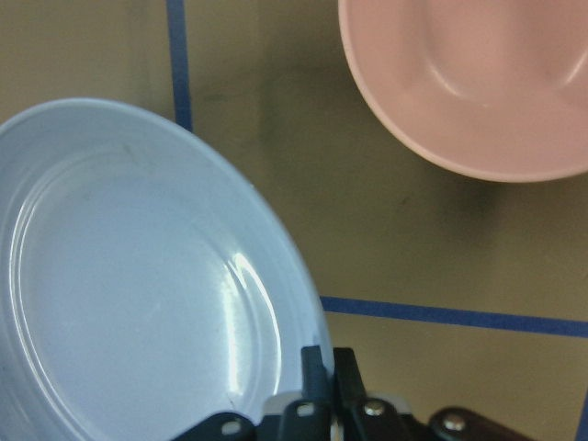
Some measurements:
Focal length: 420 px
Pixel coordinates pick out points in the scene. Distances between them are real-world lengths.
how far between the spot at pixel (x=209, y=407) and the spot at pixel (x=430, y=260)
Approximately 13.6 cm
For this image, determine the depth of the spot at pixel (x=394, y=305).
Approximately 24.6 cm
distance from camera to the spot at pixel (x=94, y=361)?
Approximately 19.3 cm
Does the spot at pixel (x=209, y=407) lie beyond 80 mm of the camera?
Yep
